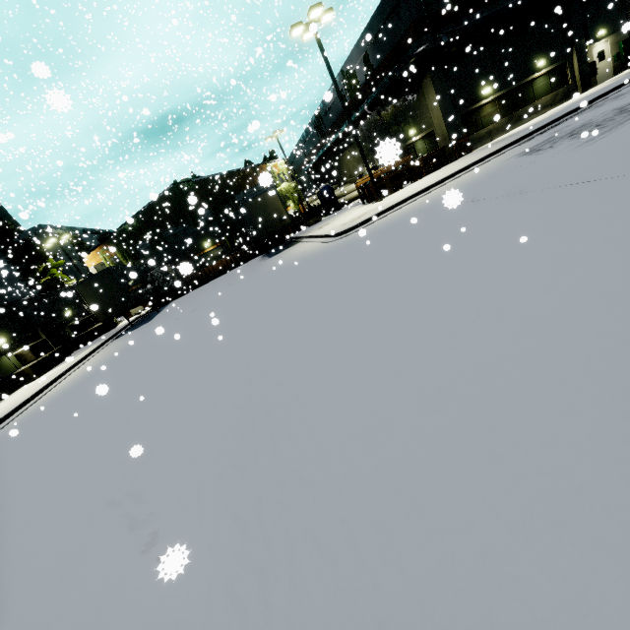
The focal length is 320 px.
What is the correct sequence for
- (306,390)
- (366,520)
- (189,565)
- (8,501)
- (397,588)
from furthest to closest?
(8,501) → (306,390) → (189,565) → (366,520) → (397,588)

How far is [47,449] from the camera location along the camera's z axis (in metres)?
6.81

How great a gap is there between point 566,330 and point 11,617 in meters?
5.70

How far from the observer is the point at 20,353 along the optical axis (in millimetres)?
19375

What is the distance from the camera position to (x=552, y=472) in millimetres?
1889

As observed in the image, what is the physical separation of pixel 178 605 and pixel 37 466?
5.99m

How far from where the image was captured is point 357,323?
5.18 meters

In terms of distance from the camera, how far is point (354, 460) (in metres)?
2.66

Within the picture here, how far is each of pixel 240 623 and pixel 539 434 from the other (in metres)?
2.26

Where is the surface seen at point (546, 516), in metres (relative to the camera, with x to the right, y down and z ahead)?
(1.26, 1.09, 1.71)

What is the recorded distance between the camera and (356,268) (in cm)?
848

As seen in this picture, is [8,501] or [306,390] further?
[8,501]

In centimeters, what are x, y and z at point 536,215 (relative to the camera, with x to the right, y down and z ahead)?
(411, -185, 583)

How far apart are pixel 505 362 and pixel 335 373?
1.93 m

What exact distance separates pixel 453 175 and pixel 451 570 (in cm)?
1697

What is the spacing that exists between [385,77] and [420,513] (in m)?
29.8

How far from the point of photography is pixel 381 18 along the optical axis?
2114cm

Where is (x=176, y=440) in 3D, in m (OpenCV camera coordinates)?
(-1.95, 1.77, 4.45)

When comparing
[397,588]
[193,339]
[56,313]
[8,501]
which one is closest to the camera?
[397,588]

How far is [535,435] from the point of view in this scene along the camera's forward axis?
7.01 feet

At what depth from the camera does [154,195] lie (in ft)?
19.8

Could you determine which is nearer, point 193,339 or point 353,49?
point 193,339

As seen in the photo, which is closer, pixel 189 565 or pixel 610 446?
pixel 610 446
